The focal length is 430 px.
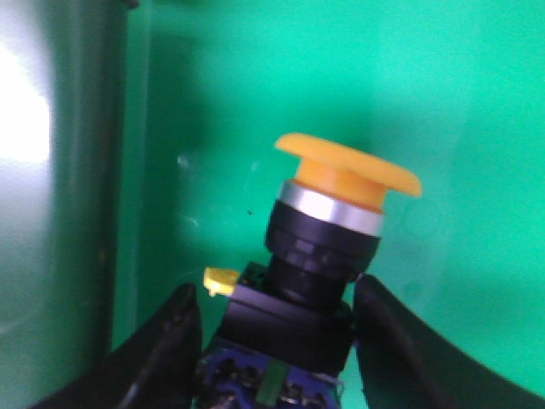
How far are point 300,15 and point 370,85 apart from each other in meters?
0.036

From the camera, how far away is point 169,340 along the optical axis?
0.287ft

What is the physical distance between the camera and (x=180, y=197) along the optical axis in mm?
158

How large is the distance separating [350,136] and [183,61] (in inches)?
2.63

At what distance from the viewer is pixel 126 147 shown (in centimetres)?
15.2

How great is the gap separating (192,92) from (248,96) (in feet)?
0.066

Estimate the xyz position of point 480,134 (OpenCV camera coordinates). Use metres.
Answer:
(0.082, -0.028, 0.171)

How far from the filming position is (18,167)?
0.087 metres

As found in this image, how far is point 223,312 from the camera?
0.313ft

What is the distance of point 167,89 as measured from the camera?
0.499ft

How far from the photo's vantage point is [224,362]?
77 mm

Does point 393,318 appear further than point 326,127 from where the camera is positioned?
No

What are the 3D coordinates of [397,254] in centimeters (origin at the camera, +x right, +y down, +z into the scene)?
(5.0, 2.0, 17.4)

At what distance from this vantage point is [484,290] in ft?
0.594

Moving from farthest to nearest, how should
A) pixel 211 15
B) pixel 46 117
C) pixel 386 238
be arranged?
pixel 386 238 > pixel 211 15 > pixel 46 117

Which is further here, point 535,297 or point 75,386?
point 535,297

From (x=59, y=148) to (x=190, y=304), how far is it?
4.6 centimetres

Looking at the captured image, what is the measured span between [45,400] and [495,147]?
0.559 feet

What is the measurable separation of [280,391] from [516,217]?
0.441 feet

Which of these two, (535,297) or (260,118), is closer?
(260,118)

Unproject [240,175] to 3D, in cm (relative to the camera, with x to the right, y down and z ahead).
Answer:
(-1.2, -1.1, 16.1)

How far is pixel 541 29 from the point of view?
6.61 inches

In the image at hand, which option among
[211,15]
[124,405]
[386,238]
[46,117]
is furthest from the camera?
[386,238]
